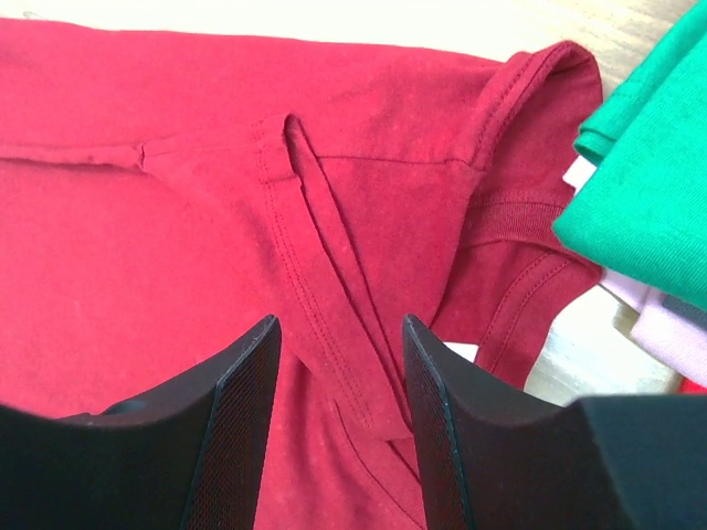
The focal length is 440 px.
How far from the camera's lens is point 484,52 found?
217 millimetres

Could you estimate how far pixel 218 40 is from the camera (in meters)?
0.262

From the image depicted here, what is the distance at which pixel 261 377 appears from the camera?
11.9 centimetres

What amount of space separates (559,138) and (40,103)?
1.136 feet

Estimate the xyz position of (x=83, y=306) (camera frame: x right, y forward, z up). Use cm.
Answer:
(-19.0, 29.8, -2.7)

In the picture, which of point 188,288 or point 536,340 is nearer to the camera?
point 536,340

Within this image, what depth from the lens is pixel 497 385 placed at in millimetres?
86

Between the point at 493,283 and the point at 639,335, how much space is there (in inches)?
2.52

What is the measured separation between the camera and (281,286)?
0.246m

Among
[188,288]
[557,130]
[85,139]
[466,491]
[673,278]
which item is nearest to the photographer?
[466,491]

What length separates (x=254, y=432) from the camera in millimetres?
112

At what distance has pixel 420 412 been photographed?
0.363 feet

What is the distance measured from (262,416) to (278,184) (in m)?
0.155

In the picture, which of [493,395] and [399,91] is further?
[399,91]

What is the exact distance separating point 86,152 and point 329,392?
9.12 inches

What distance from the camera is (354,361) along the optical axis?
9.12 inches

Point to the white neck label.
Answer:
(460, 351)

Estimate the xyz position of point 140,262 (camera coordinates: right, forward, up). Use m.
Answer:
(-0.141, 0.281, 0.003)

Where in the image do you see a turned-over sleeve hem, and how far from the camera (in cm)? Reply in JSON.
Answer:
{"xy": [320, 277], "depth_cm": 23.7}
